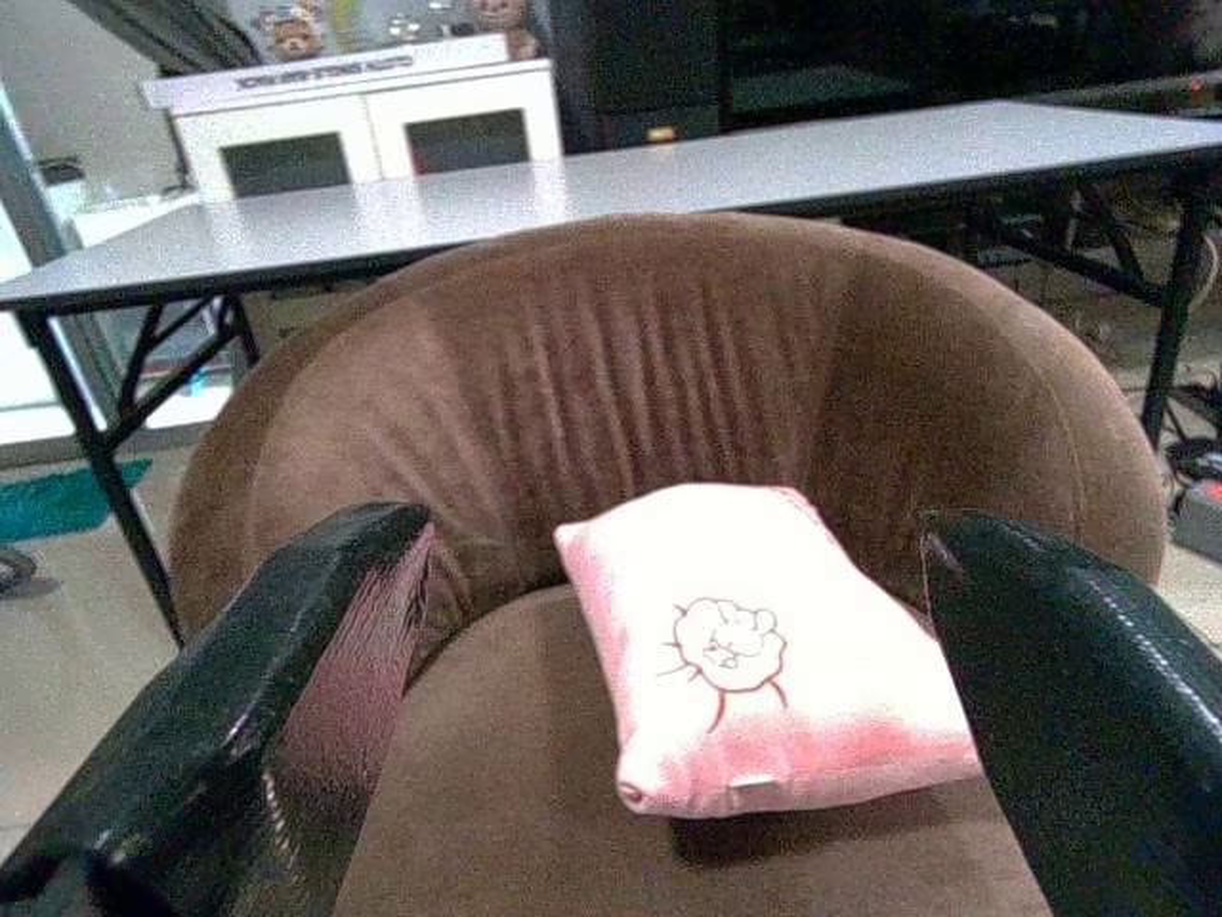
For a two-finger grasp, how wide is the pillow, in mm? 220 millimeters
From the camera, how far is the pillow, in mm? 477 millimeters
